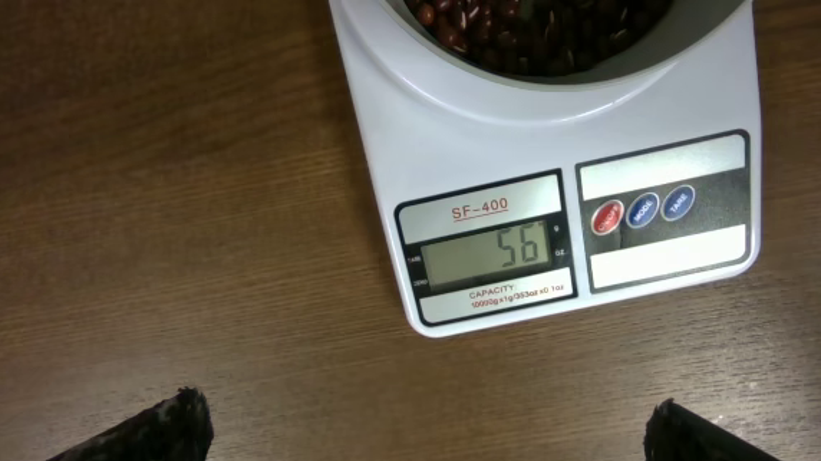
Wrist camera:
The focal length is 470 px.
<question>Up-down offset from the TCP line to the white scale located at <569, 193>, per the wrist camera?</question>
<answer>Up 1.4 centimeters.</answer>
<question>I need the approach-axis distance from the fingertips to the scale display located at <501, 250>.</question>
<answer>Approx. 10.5 centimeters.</answer>
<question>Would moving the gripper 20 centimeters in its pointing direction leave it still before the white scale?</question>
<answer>No.</answer>
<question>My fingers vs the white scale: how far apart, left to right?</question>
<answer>Right 5.3 centimeters.</answer>
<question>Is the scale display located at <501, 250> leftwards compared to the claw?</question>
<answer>No.</answer>
